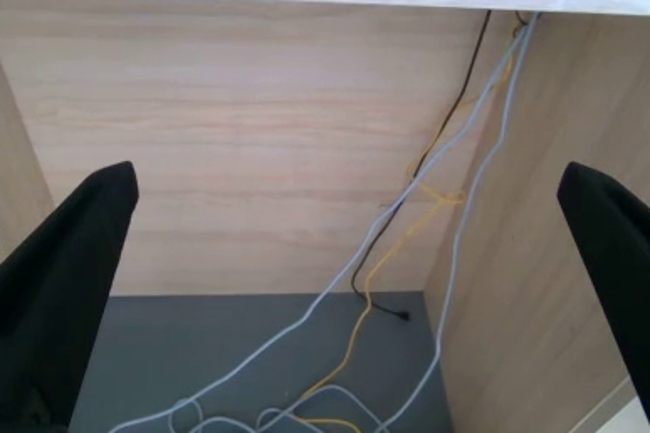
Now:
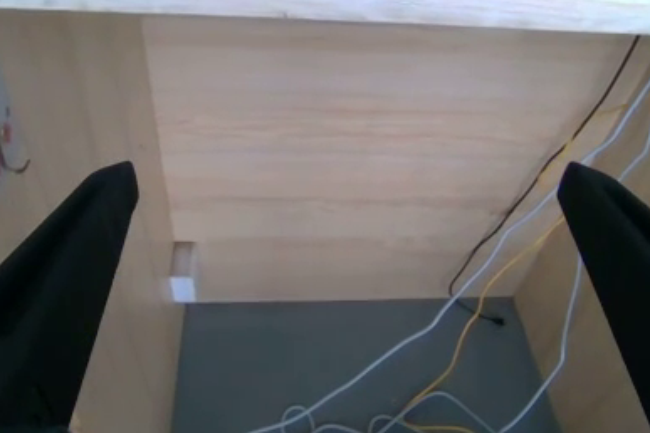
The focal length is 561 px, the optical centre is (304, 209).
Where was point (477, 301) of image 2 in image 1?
[386, 295]
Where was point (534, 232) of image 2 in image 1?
[429, 226]
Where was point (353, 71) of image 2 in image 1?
[201, 61]
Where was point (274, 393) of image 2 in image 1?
[166, 380]
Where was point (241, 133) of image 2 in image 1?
[105, 122]
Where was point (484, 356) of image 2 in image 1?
[385, 350]
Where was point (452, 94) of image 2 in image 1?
[308, 85]
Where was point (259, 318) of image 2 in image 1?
[162, 307]
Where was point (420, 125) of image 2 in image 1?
[283, 115]
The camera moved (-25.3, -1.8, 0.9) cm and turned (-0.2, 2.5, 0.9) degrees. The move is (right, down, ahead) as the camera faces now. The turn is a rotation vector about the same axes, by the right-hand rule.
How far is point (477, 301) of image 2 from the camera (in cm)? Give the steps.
Match in image 1: (386, 295)
Lens distortion: small
Corrected for the turn = (386, 295) rotated by (0.2, -2.5, -0.9) degrees = (362, 291)
Disparity in x = 362 − 477 = -115 px
Pixels from centre = 362 − 304 = 58 px
Depth = (focal length × move right − pixels from centre × move ahead) / disparity = (561 × (-25.3) − 58 × 0.9) / (-115) = (-14193.3 − 52.2) / (-115) = -14245.5 / (-115) = 123.9 cm
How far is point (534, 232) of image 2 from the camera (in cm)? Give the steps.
Match in image 1: (429, 226)
Lens distortion: small
Corrected for the turn = (429, 226) rotated by (0.2, -2.5, -0.9) degrees = (404, 222)
Disparity in x = 404 − 534 = -130 px
Pixels from centre = 404 − 304 = 100 px
Depth = (focal length × move right − pixels from centre × move ahead) / disparity = (561 × (-25.3) − 100 × 0.9) / (-130) = (-14193.3 − 90) / (-130) = -14283.3 / (-130) = 109.9 cm
